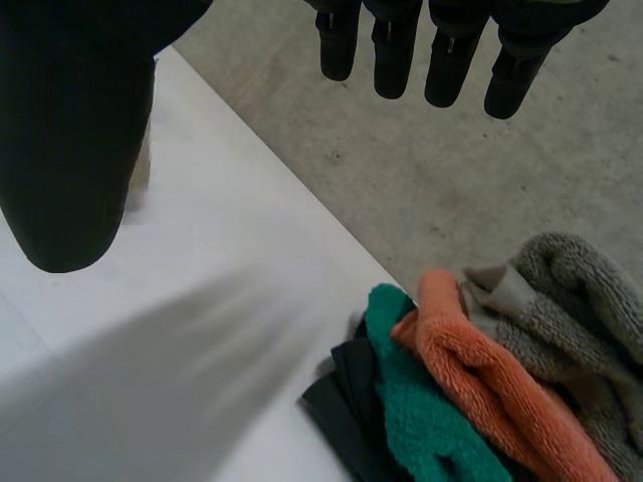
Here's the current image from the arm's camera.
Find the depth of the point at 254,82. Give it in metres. It's roughly 0.703 metres from the lens.
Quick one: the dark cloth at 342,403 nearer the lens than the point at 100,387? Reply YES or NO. NO.
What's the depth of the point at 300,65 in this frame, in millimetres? Looks like 673 millimetres.
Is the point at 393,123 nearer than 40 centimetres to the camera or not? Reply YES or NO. NO.
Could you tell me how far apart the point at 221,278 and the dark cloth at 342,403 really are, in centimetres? That's roughly 13.0 centimetres.
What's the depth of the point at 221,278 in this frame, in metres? Its depth is about 0.311 metres.
